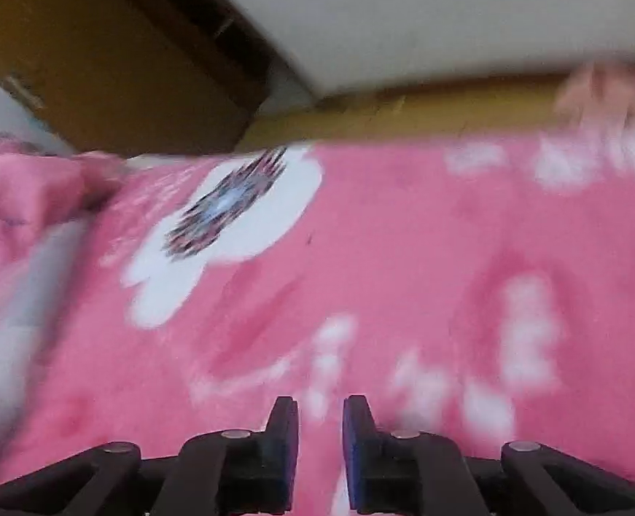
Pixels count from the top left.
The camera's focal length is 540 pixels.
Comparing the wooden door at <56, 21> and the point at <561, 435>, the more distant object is the wooden door at <56, 21>.
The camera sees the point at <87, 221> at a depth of 71.7 centimeters.
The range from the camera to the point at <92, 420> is 38.3 centimeters.
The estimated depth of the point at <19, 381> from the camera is 51.1 centimeters.
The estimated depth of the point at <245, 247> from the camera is 35.2 centimeters.
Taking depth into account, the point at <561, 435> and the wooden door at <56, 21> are 234.2 centimeters apart.
